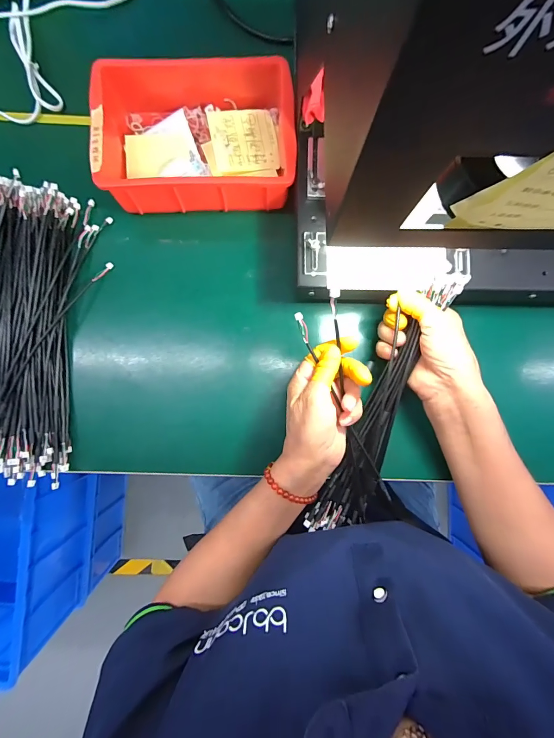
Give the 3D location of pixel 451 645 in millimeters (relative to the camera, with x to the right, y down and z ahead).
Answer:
(111, 176, 210)

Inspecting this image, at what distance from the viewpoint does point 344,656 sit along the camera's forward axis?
0.211 m

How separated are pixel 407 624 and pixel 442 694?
0.126 ft

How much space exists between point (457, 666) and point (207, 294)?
1.223 feet

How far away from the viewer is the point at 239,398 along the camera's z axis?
0.365 metres

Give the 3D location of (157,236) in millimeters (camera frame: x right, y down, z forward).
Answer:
(-138, -153, 380)

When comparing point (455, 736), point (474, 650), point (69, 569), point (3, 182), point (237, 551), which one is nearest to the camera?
point (455, 736)

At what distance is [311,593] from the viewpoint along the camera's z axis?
0.245 meters

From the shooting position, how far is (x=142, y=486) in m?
1.141

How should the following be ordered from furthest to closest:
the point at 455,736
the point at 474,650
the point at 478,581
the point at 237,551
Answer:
the point at 237,551 > the point at 478,581 > the point at 474,650 > the point at 455,736

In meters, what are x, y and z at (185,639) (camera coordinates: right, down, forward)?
(-0.068, 0.202, 0.246)

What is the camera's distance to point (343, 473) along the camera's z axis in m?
0.347

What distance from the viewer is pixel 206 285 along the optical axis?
37.9 centimetres

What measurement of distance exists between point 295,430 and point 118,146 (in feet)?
1.182

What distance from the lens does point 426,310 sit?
0.297 metres

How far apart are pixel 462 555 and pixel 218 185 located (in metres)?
0.415

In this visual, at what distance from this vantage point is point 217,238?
38.0cm

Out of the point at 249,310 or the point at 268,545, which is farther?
the point at 249,310

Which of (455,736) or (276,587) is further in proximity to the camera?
(276,587)

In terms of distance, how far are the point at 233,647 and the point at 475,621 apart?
16.4cm

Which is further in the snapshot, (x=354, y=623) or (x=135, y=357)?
(x=135, y=357)

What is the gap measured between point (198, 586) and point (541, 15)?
0.396 m

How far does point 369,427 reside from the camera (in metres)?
0.336
